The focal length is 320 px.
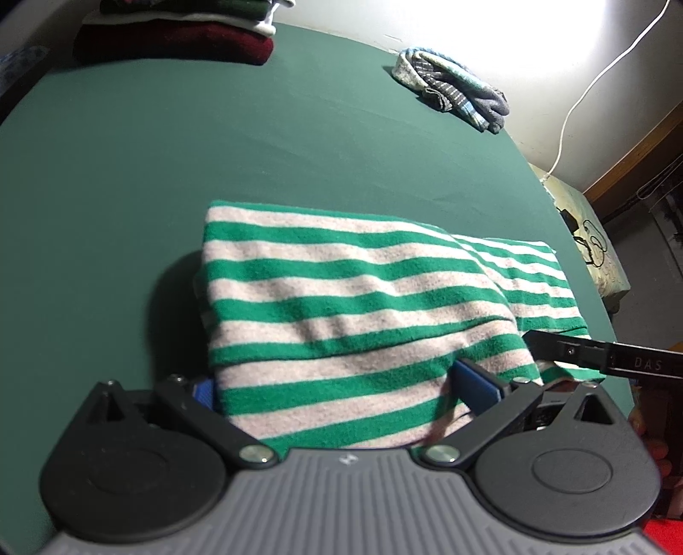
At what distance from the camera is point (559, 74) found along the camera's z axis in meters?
0.579

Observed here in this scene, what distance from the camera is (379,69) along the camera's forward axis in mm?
435

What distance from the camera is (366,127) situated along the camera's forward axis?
313 millimetres

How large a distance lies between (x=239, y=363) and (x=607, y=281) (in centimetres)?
107.0

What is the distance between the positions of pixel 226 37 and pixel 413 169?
26.8cm

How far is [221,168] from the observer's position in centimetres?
20.8

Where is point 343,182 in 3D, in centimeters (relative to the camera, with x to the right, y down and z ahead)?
(-0.7, -8.3, 25.0)

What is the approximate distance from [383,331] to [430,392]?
36 millimetres

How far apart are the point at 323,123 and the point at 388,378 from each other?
0.255 meters

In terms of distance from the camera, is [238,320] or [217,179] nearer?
[238,320]

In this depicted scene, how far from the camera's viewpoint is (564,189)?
955 millimetres

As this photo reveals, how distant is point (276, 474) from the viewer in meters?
0.054

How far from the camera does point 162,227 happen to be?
0.168m

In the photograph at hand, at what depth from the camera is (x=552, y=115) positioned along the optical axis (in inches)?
28.27

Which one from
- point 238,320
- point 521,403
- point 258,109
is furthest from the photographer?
point 258,109

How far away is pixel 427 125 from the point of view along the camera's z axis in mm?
380

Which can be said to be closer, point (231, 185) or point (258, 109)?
point (231, 185)

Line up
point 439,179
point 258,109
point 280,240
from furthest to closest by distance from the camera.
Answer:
point 439,179
point 258,109
point 280,240

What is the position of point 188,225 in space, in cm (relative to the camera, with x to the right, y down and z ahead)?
(-10.1, -3.6, 17.6)

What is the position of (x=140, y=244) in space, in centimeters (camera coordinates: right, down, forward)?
(-12.5, -2.3, 15.7)

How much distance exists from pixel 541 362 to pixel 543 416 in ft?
0.399

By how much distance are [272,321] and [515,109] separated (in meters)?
0.898
